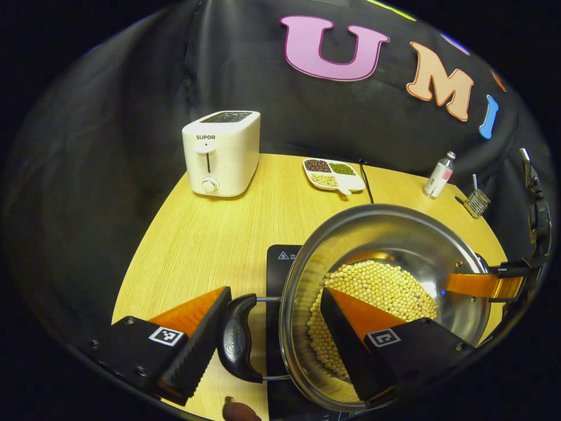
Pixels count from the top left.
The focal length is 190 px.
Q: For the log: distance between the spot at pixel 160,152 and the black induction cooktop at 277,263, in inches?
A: 18.4 inches.
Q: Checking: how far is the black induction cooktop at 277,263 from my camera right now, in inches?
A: 8.5 inches.
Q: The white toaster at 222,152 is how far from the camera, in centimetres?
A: 29.9 centimetres.
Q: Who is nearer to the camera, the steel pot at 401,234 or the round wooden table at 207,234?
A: The steel pot.
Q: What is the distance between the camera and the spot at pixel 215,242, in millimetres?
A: 282 millimetres.
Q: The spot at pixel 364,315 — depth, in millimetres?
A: 93 millimetres.
